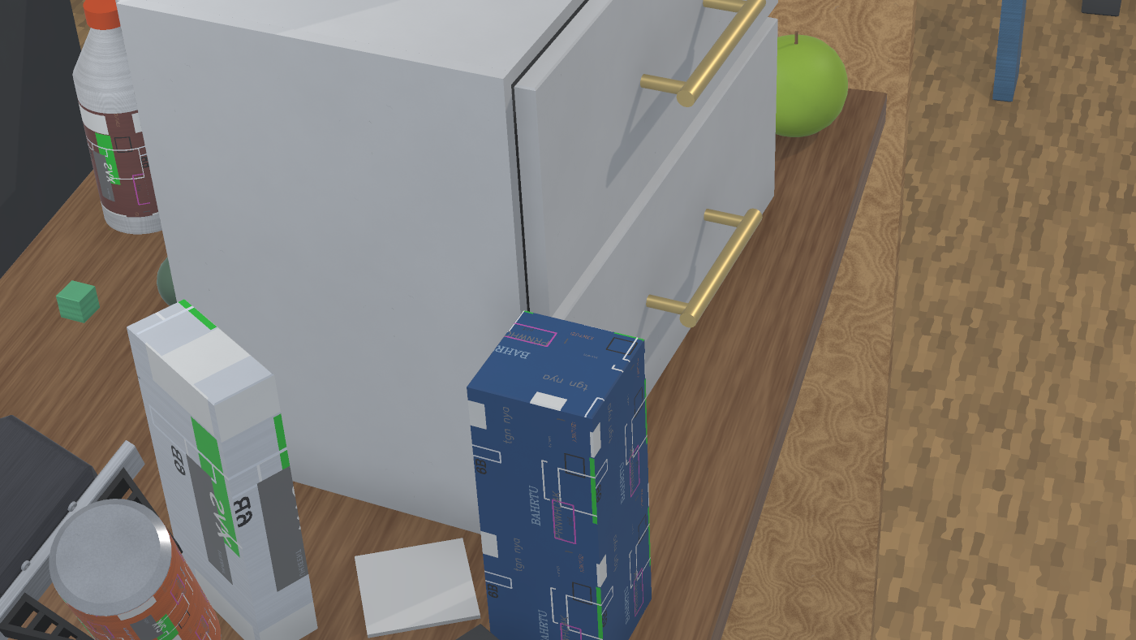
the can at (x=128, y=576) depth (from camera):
87.1 cm.
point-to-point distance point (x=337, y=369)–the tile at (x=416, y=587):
13.5 cm.
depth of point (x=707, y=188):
131.8 cm.
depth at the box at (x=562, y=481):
103.9 cm.
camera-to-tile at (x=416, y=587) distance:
118.1 cm.
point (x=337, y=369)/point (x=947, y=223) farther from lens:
Point (x=947, y=223).
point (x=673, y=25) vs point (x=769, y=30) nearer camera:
Point (x=673, y=25).
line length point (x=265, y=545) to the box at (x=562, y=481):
17.7 cm.
